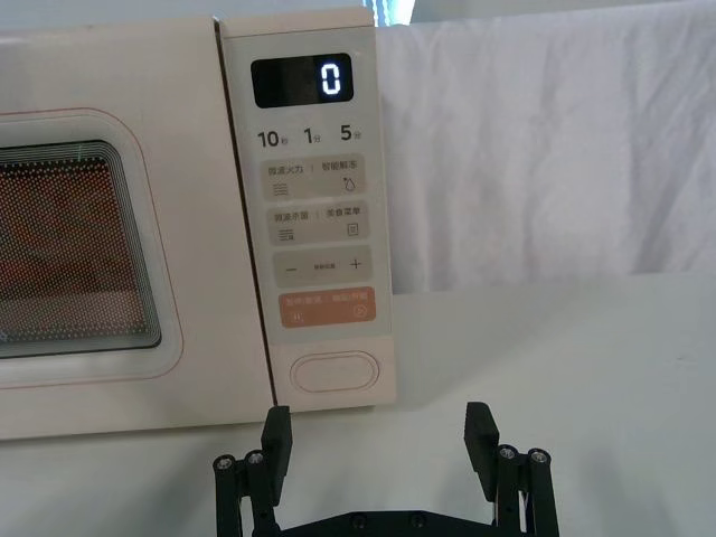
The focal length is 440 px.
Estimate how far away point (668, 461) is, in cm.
25.3
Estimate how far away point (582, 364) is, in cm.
35.2
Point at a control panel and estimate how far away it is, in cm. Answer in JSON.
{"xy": [319, 180], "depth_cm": 24.5}
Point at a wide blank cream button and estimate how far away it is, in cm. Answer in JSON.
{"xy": [337, 373], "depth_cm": 28.5}
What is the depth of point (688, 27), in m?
0.50
